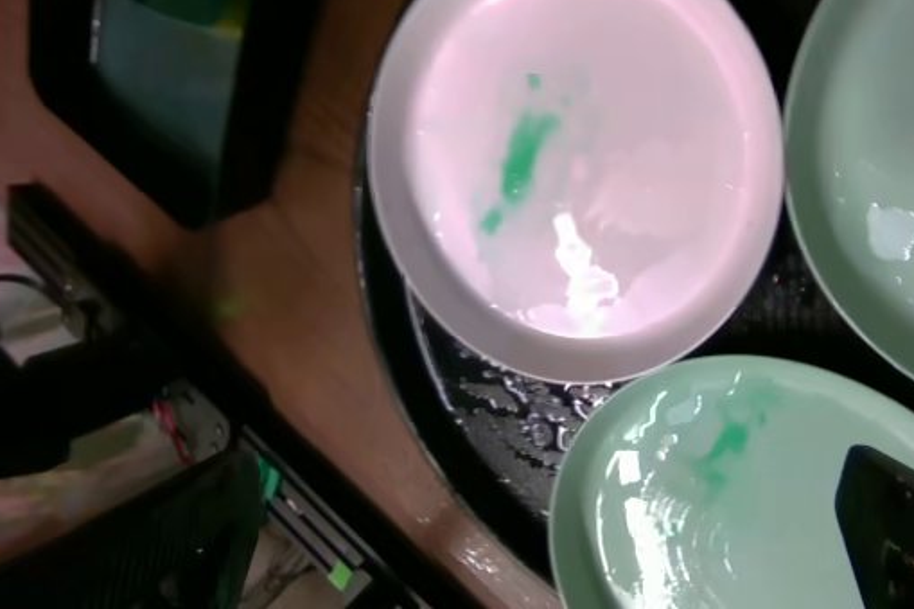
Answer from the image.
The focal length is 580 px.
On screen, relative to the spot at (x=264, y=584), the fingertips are higher.
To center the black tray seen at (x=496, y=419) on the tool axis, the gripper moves 2.5 cm to the left and 12.6 cm down.
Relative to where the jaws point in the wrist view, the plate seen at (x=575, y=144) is 2.1 cm up.
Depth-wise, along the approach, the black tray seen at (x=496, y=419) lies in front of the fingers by 18.4 cm.
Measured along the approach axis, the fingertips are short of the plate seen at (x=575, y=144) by 18.2 cm.
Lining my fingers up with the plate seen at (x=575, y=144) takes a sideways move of 1.4 cm to the right.
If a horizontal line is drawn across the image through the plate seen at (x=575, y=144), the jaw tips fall below it.
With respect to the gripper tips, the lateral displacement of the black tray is 2.5 cm to the left.
